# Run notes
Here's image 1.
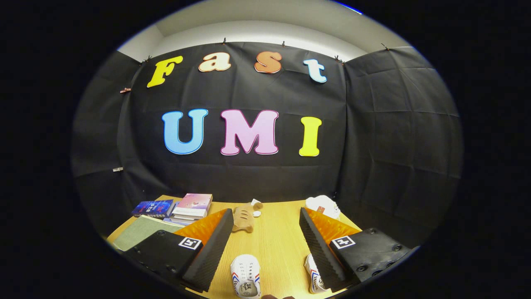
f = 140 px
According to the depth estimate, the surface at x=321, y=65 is 87 cm from the camera.
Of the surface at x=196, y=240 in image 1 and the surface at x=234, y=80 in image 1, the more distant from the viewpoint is the surface at x=234, y=80 in image 1.
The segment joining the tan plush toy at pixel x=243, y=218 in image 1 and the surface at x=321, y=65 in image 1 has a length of 138 cm.
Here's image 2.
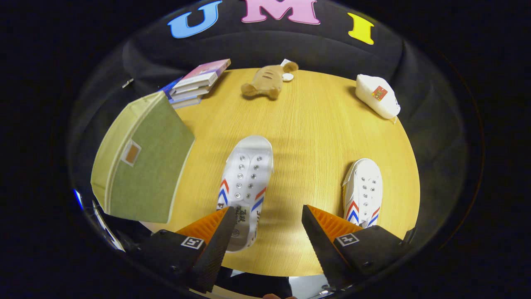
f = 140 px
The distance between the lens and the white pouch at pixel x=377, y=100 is 29 cm.
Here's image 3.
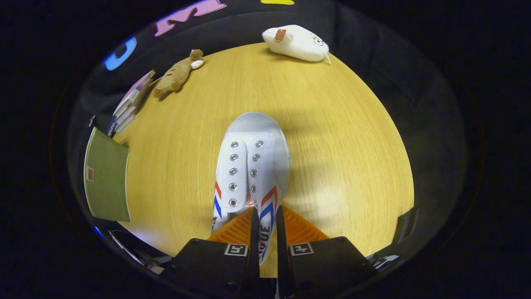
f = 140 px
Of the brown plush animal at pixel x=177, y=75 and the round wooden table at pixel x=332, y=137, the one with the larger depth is the brown plush animal.
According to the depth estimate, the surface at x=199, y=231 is 16 cm from the camera.
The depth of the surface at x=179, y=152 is 21 cm.
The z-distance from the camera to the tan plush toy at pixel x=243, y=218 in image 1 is 52 cm.
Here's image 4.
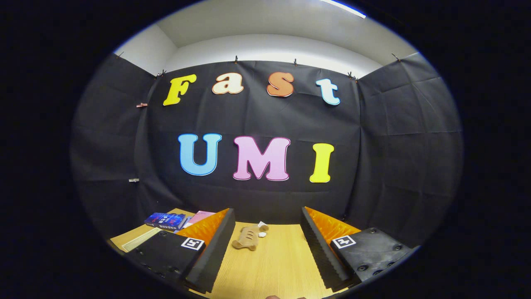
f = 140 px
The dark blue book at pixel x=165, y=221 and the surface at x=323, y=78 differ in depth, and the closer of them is the dark blue book at pixel x=165, y=221.
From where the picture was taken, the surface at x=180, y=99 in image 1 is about 70 cm away.
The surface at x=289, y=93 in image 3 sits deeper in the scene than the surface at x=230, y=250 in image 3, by 16 cm.
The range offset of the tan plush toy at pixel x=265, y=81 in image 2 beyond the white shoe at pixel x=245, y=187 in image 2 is 17 cm.
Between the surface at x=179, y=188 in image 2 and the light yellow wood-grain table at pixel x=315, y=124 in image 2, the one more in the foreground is the surface at x=179, y=188 in image 2.
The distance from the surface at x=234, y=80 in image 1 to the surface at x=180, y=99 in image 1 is 39 cm.
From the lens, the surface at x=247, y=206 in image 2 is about 17 cm away.
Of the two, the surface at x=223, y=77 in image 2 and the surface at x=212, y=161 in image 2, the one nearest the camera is the surface at x=212, y=161 in image 2.
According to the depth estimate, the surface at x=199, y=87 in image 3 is 29 cm from the camera.
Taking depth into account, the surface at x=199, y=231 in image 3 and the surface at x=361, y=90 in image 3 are 42 cm apart.
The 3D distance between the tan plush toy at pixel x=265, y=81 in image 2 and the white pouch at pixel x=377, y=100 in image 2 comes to 36 cm.
